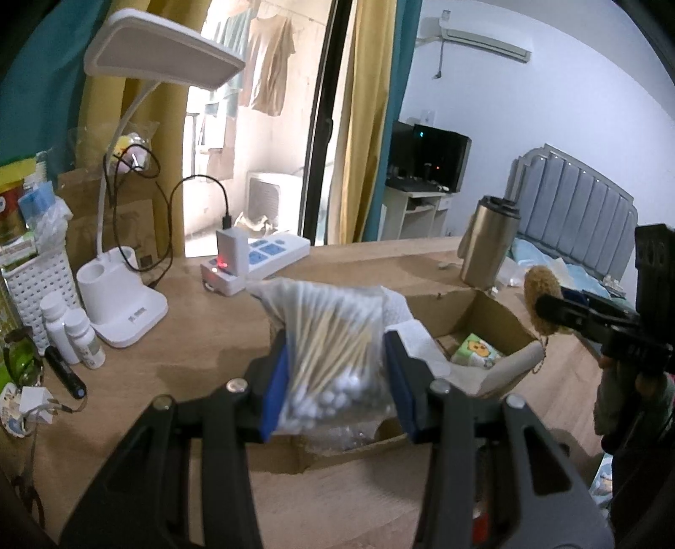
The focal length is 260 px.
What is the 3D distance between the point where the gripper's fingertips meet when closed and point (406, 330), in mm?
111

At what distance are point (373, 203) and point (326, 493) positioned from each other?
1146mm

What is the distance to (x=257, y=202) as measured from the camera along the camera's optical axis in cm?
237.0

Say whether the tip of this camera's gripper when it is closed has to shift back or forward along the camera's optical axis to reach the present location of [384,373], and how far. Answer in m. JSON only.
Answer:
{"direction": "back", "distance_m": 0.022}

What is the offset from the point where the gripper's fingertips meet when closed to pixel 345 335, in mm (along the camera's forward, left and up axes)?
(-18, -5, 7)

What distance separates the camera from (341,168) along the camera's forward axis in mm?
1007

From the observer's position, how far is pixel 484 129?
63.26 inches

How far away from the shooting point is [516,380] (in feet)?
0.604

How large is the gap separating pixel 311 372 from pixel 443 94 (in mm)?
2349

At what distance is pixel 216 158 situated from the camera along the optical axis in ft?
6.576

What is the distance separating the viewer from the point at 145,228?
0.309 m

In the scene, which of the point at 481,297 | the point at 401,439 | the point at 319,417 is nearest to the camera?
the point at 319,417

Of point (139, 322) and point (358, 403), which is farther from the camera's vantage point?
point (139, 322)

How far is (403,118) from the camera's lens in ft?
6.139

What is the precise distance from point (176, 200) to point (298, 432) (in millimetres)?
470

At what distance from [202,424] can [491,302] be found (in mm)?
320

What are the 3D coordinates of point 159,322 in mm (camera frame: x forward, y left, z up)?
(258, 215, -60)

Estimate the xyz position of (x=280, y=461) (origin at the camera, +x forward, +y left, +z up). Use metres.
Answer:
(0.157, 0.043, -0.146)

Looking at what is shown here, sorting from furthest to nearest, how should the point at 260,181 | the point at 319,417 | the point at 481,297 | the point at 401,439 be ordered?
1. the point at 260,181
2. the point at 481,297
3. the point at 401,439
4. the point at 319,417

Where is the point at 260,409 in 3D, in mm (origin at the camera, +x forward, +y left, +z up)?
(69, 23, -42)

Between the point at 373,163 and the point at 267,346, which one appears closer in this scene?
the point at 267,346

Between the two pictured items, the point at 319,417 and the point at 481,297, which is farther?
the point at 481,297

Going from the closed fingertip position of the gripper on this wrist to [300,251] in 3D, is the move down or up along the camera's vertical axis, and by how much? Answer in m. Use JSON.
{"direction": "up", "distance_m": 0.072}

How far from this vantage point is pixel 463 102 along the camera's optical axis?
159.6cm

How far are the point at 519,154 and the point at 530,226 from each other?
0.605 metres

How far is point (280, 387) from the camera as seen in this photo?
0.090 metres

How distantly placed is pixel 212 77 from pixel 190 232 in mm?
2295
